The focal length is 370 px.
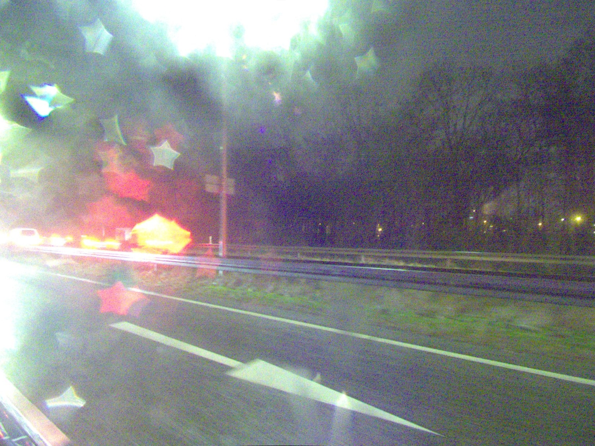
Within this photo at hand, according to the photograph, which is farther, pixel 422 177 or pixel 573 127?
pixel 573 127

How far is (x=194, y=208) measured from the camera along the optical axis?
76.8 meters

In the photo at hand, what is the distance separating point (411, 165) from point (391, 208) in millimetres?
2533

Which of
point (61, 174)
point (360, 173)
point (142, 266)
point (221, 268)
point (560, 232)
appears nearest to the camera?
point (221, 268)

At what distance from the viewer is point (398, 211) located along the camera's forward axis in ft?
76.1

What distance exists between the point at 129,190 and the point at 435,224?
30.8 meters

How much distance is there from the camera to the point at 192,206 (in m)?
71.1

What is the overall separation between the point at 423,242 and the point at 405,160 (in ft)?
14.6

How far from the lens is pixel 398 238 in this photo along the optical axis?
21017 millimetres

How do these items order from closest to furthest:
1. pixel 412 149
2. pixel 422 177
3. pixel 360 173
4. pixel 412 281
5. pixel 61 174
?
pixel 412 281 → pixel 412 149 → pixel 422 177 → pixel 360 173 → pixel 61 174

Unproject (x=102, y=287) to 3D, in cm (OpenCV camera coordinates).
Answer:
(-490, 158, 916)

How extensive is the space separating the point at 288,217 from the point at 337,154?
108ft

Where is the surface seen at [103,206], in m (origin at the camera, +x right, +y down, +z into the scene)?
(-21.79, -1.77, 40.99)

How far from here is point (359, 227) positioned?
24.0 metres

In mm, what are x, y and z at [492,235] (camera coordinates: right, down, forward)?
(9180, 593, 17870)

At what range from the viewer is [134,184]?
130ft

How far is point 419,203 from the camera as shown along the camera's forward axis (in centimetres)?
2179

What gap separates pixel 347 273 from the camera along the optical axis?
6872 mm

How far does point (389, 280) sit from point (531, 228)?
1614cm

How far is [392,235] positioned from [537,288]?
18224mm

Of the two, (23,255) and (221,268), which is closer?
(221,268)

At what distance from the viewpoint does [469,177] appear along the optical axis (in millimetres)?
19005
